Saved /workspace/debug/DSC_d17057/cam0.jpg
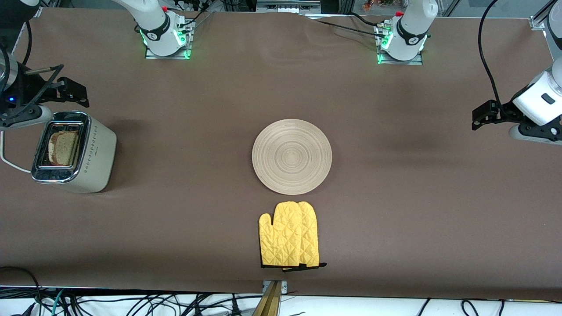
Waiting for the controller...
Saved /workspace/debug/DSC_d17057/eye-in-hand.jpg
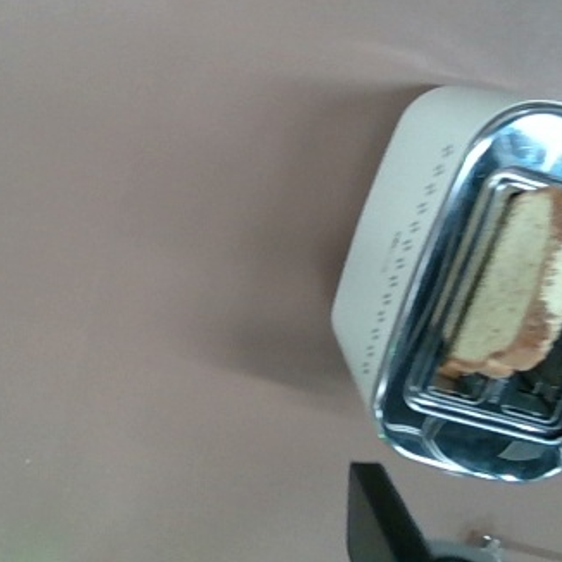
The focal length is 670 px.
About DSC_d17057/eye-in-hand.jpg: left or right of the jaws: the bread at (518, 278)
right

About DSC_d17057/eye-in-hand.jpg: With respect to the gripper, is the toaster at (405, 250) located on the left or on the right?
right

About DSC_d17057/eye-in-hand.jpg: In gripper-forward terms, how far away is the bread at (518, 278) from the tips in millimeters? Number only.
200

